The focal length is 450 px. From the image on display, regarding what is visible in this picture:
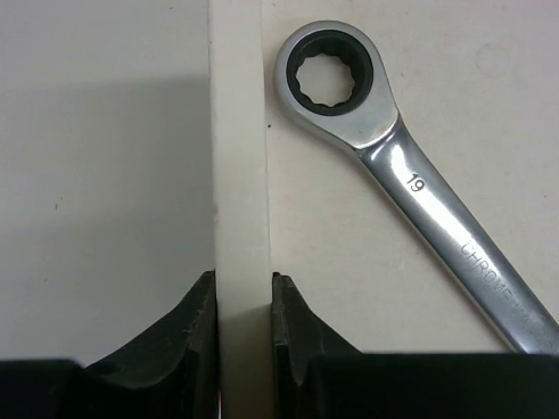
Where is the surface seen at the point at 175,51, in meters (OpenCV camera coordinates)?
(-0.092, -0.139, 0.397)

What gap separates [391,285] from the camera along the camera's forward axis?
159 mm

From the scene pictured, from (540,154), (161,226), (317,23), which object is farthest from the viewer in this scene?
(161,226)

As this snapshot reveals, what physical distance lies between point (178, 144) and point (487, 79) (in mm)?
277

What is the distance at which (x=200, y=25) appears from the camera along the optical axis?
0.40 meters

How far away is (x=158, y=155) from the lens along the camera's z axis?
391mm

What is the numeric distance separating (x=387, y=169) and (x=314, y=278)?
46 millimetres

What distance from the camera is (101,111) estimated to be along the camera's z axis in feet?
1.28

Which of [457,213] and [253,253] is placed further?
[457,213]

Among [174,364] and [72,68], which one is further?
[72,68]

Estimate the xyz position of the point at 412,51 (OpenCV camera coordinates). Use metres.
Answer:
(0.050, -0.059, 0.169)

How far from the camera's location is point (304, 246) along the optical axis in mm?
158

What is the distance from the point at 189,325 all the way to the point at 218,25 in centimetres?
8.6

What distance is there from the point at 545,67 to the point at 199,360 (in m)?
0.17

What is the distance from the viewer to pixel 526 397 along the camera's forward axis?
0.03 metres

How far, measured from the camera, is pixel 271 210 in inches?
6.20

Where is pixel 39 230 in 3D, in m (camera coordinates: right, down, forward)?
(-0.208, 0.018, 0.380)

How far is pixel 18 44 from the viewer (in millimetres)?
390

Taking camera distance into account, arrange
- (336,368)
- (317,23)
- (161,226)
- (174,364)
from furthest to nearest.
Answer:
(161,226)
(317,23)
(174,364)
(336,368)

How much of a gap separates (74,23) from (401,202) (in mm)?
362

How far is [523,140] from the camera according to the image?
0.17m

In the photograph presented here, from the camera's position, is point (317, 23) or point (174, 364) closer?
point (174, 364)

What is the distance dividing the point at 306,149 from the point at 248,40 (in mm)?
45
